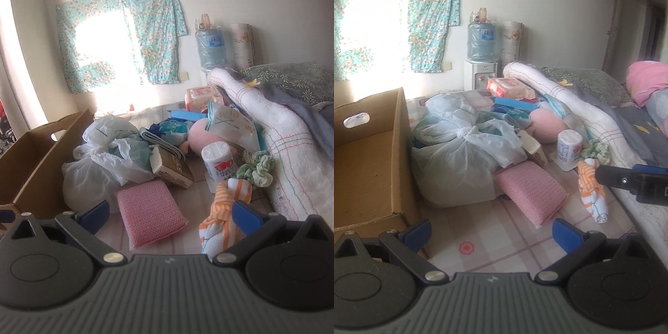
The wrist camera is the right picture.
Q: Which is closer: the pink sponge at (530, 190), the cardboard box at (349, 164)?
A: The pink sponge.
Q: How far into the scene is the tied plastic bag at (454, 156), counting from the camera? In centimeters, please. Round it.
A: 27 cm.
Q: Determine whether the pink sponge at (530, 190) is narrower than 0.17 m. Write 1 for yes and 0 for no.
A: 1
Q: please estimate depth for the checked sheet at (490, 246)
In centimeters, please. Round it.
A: 25 cm.
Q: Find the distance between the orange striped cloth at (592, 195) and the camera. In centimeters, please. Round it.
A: 28 cm.
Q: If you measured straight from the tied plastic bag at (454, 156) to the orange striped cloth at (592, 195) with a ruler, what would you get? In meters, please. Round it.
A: 0.22 m.
